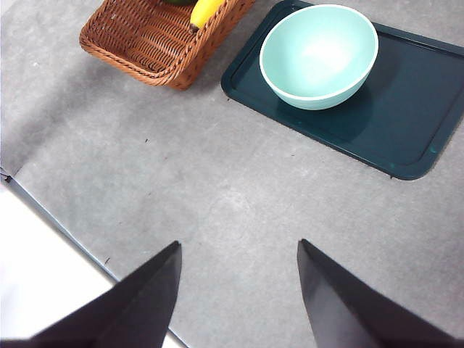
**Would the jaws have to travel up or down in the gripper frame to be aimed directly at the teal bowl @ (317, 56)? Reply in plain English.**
In gripper coordinates, the vertical direction toward the teal bowl @ (317, 56) is up.

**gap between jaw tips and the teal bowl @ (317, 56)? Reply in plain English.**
The gap between the jaw tips and the teal bowl is about 0.333 m.

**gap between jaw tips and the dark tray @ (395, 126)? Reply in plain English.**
The gap between the jaw tips and the dark tray is about 0.288 m.

